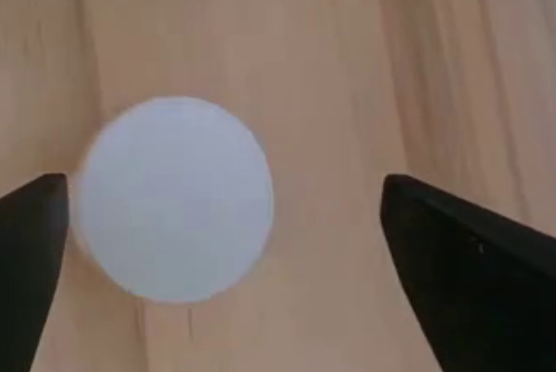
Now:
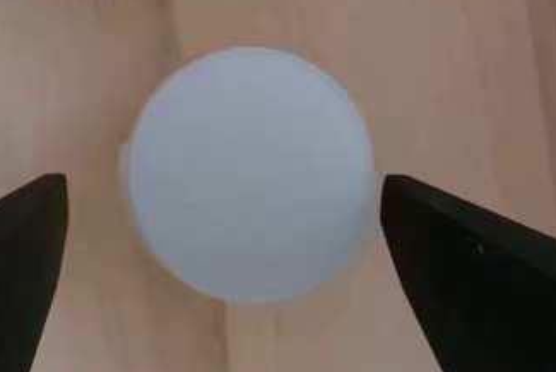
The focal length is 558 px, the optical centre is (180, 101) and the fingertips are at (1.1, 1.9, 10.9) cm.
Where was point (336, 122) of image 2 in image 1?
[241, 158]
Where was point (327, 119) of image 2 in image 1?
[234, 156]
